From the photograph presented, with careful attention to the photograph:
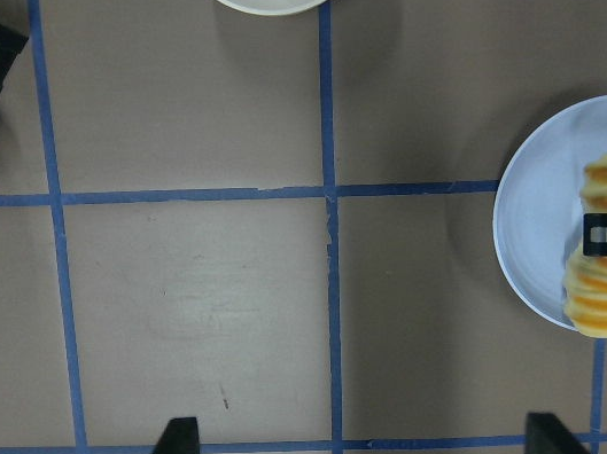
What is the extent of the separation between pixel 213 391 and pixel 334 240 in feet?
0.607

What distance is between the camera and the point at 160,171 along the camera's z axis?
1.543 feet

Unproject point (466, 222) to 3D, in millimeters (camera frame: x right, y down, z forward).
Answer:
(143, -4, 468)

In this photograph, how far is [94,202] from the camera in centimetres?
47.8

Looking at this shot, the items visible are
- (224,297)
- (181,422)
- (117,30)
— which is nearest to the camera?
(181,422)

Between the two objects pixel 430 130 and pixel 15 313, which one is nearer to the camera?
pixel 430 130

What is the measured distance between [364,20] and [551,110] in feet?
0.573

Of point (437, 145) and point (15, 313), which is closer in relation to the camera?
point (437, 145)

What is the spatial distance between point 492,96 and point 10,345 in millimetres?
488

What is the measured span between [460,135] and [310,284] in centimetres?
18.5

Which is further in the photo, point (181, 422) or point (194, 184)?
point (194, 184)

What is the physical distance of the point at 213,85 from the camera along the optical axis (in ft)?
1.488

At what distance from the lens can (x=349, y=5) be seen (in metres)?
0.436

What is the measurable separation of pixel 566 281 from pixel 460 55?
203 mm

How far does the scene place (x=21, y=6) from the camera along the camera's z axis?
0.448 metres

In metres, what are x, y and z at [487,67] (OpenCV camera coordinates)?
(0.152, -0.133, 0.441)

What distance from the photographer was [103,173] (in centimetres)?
47.3

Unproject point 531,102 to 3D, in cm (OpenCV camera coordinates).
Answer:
(19.2, -10.5, 44.5)

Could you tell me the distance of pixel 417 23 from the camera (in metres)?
0.436

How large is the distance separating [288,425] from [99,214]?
10.32 inches

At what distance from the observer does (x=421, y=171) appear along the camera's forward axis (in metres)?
0.461

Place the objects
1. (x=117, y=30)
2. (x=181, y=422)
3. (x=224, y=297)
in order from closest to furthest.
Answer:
1. (x=181, y=422)
2. (x=117, y=30)
3. (x=224, y=297)

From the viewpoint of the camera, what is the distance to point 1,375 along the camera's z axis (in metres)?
0.514
